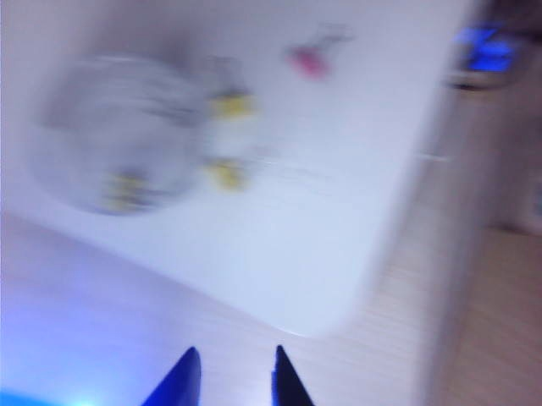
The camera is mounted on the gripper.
Operator: What depth would a depth sensor at the camera report for the box at column 119, row 136 (cm)? Number only.
Robot: 28.8
Operator: Give an estimate of the distance between point column 308, row 217 and the box at column 119, row 136. Answer in cm. Number only.
Robot: 15.9
Operator: At what distance from the camera does point column 6, row 200 appear (cm)? Number only.
Robot: 27.6
Operator: Which is more close to camera, point column 496, row 150 or point column 314, row 104?
Robot: point column 314, row 104
Operator: Is point column 276, row 256 less than 70 centimetres away from where the picture was taken?
Robot: Yep.
Operator: Point column 276, row 256 and point column 6, row 200: distance (cm)? Number only.
Robot: 20.1
Operator: What's the distance from my viewpoint to point column 308, row 217 (cm)? Number only.
Robot: 31.6
